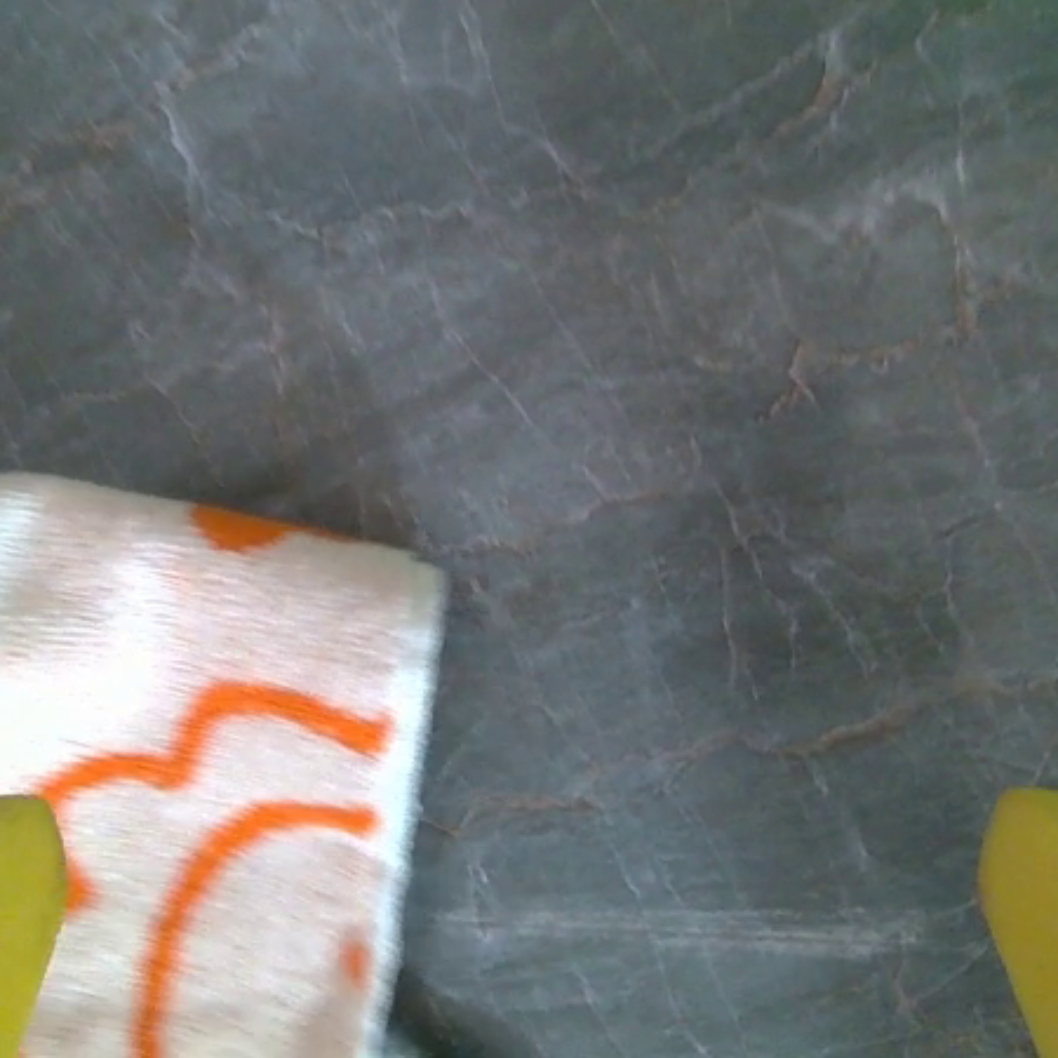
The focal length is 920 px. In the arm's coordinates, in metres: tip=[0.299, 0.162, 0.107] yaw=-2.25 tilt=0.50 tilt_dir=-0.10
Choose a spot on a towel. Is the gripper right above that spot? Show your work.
Towel: at (208, 680)
Where the gripper would land: (652, 650)
Offset right in the picture: about -0.084 m
Offset up in the picture: about -0.006 m
Picture right, in the arm's axes = (cos(yaw), sin(yaw)) = (cos(-2.25), sin(-2.25)) = (-0.628, -0.778)
Picture up, in the arm's axes = (-sin(yaw), cos(yaw)) = (0.778, -0.628)
Move = offset right * picture right + offset up * picture up = -0.084 * (-0.628, -0.778) + (-0.006) * (0.778, -0.628) = (0.048, 0.069) m
New position = tip + move = (0.299, 0.162) + (0.048, 0.069) = (0.347, 0.231) m
Distance to move = sqrt(0.048^2 + 0.069^2) = 0.084 m
Lined up (within 0.02 m)? 0.084 >= 0.02, so no
